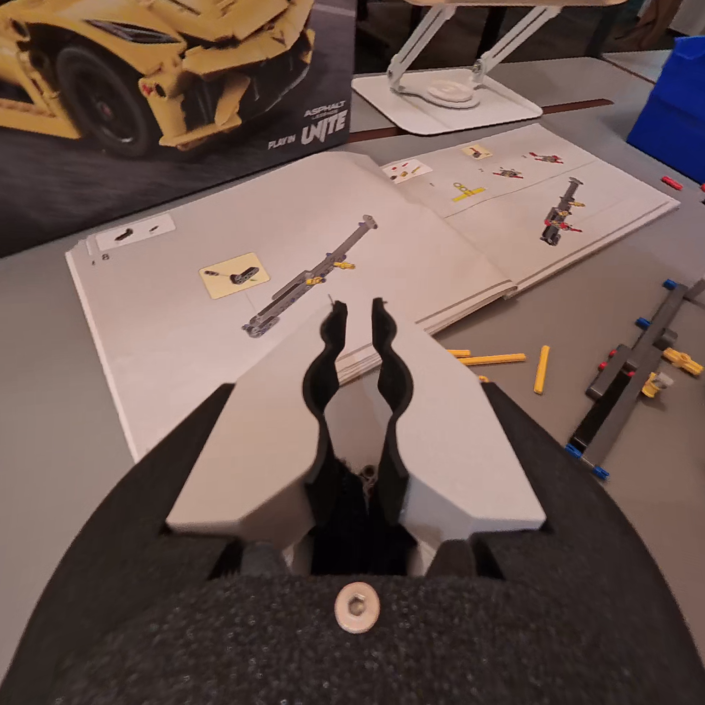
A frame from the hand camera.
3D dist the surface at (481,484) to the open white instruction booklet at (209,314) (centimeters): 21
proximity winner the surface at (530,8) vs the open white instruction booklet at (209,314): open white instruction booklet at (209,314)
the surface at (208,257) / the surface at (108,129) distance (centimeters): 10
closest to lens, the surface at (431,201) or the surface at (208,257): surface at (208,257)
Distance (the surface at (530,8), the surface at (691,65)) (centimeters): 492
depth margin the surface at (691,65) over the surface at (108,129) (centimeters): 12
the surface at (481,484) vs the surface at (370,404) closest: surface at (481,484)
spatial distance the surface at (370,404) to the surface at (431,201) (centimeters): 21
